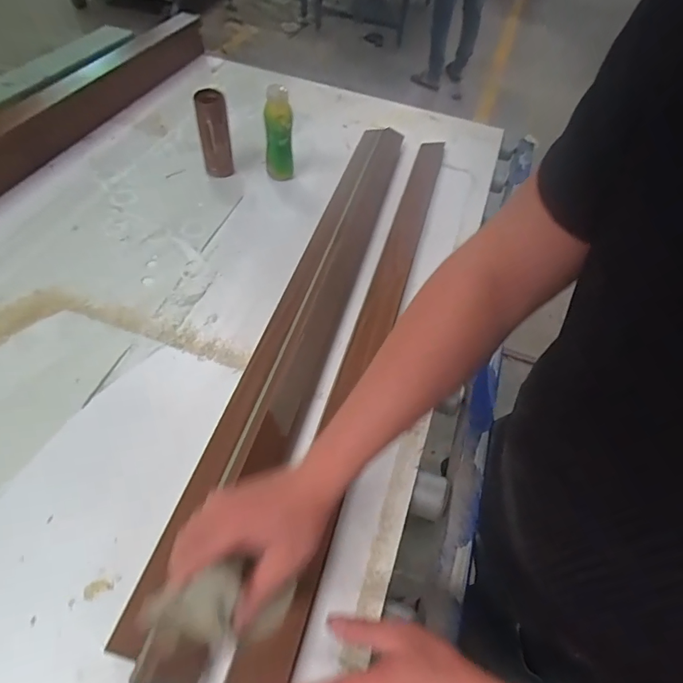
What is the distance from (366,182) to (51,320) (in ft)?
2.046

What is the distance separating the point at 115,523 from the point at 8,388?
10.25 inches

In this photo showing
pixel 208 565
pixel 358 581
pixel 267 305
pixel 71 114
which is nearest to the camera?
pixel 208 565

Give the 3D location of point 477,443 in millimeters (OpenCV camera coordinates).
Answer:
(199, 149, 631)

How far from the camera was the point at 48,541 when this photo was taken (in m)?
0.489

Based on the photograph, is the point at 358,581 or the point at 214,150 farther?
the point at 214,150

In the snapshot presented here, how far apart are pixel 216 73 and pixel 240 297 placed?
0.824 m

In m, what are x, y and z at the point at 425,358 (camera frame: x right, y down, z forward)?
(0.071, 0.015, 0.365)

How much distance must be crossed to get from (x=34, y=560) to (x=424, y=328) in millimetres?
497

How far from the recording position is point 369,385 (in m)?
0.379

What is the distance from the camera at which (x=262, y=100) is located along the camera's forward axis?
3.936 feet

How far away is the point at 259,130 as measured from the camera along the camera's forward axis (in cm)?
121.4

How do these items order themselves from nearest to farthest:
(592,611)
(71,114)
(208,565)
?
(208,565)
(592,611)
(71,114)

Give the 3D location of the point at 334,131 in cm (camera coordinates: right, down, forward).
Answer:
(-1.7, -53.2, 109.2)

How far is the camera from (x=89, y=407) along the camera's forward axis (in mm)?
589

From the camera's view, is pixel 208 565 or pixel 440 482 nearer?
pixel 208 565

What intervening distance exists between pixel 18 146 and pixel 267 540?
3.937 ft

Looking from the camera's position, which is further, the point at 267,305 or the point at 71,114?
the point at 71,114

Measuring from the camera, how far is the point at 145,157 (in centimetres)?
96.4

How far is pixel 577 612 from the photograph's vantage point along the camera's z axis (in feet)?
1.300

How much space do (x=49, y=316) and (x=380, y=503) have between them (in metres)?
0.568

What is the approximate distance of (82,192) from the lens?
859 millimetres

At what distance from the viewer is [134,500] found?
533mm
